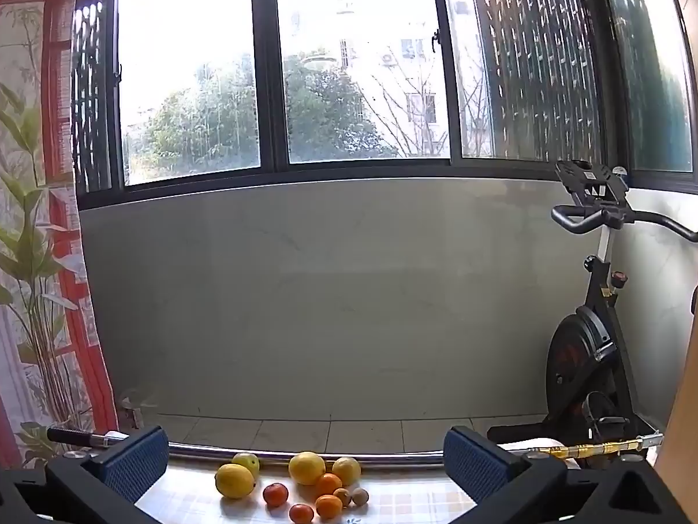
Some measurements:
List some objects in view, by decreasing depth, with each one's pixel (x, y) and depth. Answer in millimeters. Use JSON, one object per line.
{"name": "yellow-green round fruit", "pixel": [249, 460], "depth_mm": 693}
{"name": "yellow-green round fruit", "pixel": [305, 468], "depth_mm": 659}
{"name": "yellow-green round fruit", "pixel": [348, 469], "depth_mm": 656}
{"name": "orange fruit", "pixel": [327, 483], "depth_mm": 639}
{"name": "yellow-green round fruit", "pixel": [232, 480], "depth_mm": 634}
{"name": "small brown round fruit", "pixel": [275, 494], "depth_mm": 624}
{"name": "orange fruit", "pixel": [329, 506], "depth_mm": 588}

